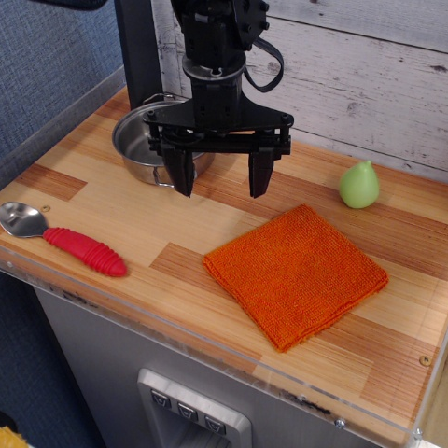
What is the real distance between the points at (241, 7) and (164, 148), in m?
0.116
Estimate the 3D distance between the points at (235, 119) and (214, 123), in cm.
1.5
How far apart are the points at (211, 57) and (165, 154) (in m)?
0.084
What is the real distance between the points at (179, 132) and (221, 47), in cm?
9.0
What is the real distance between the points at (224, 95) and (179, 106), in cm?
4.8
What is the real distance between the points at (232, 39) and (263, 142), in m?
0.079
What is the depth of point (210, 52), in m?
0.333
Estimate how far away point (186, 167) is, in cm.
41.4
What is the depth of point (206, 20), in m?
0.318
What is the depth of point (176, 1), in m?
0.325
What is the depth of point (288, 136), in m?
0.396
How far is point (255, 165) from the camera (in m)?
0.395
